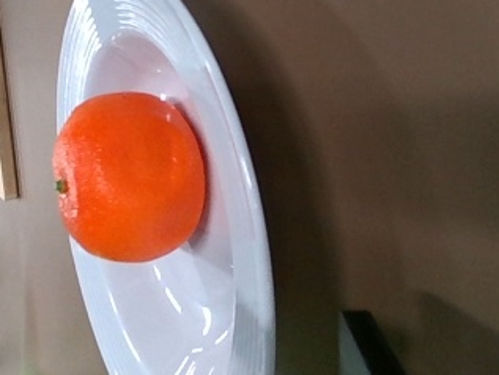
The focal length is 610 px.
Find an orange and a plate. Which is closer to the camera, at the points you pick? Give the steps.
Orange: pixel (129, 167), depth ≈ 23.5 cm
Plate: pixel (181, 322), depth ≈ 28.2 cm
Depths: 23.5 < 28.2
Closer to the camera: orange
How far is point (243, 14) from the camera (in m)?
0.233
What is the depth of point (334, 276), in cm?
20.1
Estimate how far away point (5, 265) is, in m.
0.868
